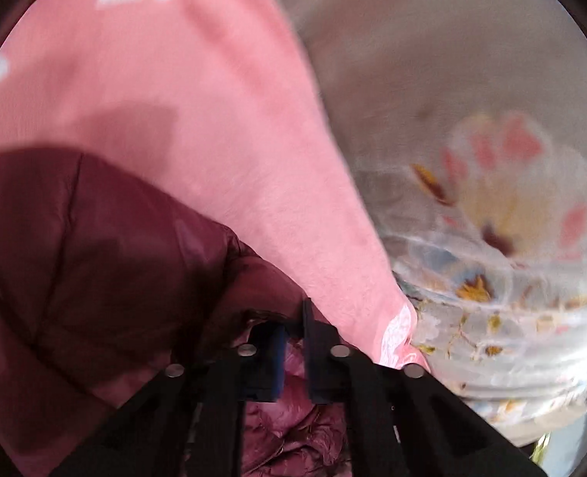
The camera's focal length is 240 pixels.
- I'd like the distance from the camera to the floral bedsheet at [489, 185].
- Around 15.0 centimeters
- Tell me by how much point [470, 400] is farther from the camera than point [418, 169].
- Around 34.2 centimeters
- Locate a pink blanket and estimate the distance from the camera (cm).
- [173, 88], 9.8 centimeters
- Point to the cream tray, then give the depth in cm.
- Not found
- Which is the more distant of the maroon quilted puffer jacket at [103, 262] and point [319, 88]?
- Point [319, 88]
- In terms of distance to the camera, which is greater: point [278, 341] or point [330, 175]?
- Point [330, 175]
